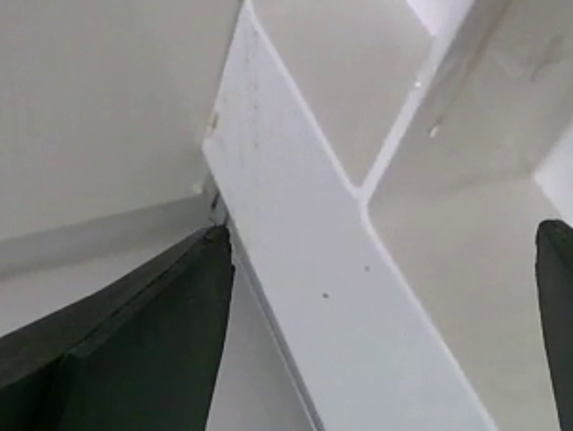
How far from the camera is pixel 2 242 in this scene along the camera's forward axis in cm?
79.5

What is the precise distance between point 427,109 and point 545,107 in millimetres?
66

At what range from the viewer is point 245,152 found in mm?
691

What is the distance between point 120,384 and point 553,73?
0.237m

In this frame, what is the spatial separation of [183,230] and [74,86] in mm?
286

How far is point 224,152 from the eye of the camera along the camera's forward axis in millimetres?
735

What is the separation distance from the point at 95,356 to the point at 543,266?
8.2 centimetres

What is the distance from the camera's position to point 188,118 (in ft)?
2.425

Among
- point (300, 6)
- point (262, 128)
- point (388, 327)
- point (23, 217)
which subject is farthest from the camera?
point (23, 217)

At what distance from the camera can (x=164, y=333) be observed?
0.374 feet

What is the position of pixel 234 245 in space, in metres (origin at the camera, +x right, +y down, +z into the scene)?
(-0.053, 0.031, 0.817)

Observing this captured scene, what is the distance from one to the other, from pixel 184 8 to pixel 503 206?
36.7 centimetres

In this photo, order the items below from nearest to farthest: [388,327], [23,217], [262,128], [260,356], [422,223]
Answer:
[422,223]
[388,327]
[262,128]
[23,217]
[260,356]

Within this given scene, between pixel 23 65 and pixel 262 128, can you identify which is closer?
pixel 23 65

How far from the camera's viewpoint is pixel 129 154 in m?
0.751

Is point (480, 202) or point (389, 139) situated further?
point (480, 202)

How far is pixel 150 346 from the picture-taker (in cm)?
10.9

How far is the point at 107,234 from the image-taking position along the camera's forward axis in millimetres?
853

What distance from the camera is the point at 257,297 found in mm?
796

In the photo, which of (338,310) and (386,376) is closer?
(386,376)

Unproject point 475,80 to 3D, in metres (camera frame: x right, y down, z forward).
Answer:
(0.070, -0.050, 0.269)

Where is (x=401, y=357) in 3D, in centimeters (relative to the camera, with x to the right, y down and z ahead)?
(7.9, 9.7, 52.0)

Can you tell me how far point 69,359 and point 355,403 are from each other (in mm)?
535
